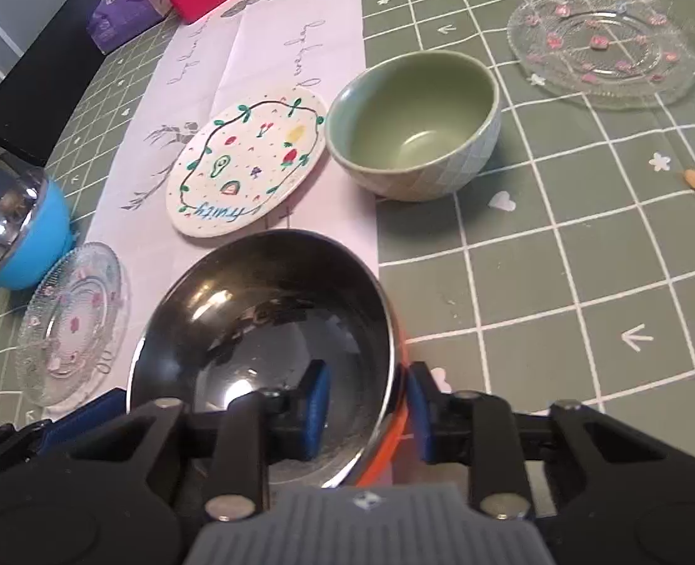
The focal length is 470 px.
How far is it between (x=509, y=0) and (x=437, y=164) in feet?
0.810

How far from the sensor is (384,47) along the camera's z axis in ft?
1.201

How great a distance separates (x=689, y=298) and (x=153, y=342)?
0.249 meters

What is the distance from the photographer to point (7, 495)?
2.03 inches

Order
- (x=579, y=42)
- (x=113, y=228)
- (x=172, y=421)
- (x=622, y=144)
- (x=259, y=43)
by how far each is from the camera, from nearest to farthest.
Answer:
(x=172, y=421) → (x=622, y=144) → (x=579, y=42) → (x=113, y=228) → (x=259, y=43)

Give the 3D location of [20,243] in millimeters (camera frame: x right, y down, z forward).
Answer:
(-296, -32, 347)

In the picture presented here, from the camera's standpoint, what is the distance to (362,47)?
37.9 cm

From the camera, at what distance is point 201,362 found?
20.4cm

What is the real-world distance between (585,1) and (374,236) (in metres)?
0.274

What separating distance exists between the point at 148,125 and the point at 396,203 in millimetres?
341

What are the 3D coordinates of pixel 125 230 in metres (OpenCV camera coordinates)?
(-0.200, -0.045, 0.388)

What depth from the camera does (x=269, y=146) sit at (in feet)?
1.141

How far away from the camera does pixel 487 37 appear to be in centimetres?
32.3

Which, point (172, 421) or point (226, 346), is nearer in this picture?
point (172, 421)

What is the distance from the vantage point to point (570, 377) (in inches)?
7.64

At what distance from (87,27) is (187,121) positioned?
49.7 centimetres

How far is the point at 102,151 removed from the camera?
1.630 feet

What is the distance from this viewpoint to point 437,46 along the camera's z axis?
0.341 m

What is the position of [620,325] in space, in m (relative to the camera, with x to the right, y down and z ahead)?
(0.129, 0.021, 0.194)

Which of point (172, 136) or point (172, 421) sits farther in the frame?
point (172, 136)

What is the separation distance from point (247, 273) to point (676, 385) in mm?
201

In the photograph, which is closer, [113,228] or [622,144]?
[622,144]

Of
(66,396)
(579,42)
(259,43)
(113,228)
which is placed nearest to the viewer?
(579,42)
